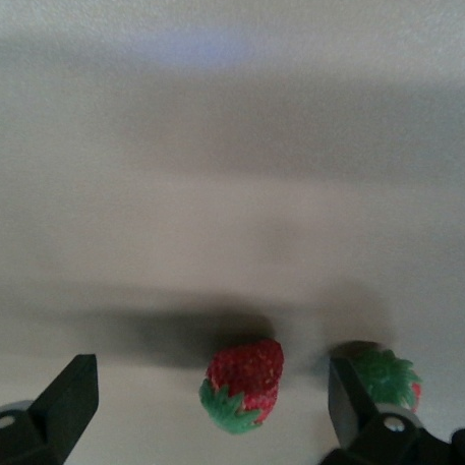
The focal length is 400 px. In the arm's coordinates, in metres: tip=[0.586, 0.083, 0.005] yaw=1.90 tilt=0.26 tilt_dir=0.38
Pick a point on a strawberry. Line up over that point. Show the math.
Strawberry: pixel (238, 391)
Going straight down, the gripper lands at: (216, 365)
Gap right in the image: about 0.009 m
Gap up in the image: about 0.000 m
Image right, in the arm's axes = (cos(yaw), sin(yaw)) = (cos(1.90), sin(1.90)) = (-0.323, 0.946)
Image up, in the arm's axes = (-sin(yaw), cos(yaw)) = (-0.946, -0.323)
Move = gap right * image right + gap up * image up = 0.009 * (-0.323, 0.946) + 0.000 * (-0.946, -0.323) = (-0.003, 0.009) m
Target = tip + move = (0.586, 0.083) + (-0.003, 0.009) = (0.583, 0.092) m
Length of the move = sqrt((-0.003)^2 + 0.009^2) = 0.009 m
Lined up to begin with (within 0.02 m)? 0.009 < 0.02, so yes
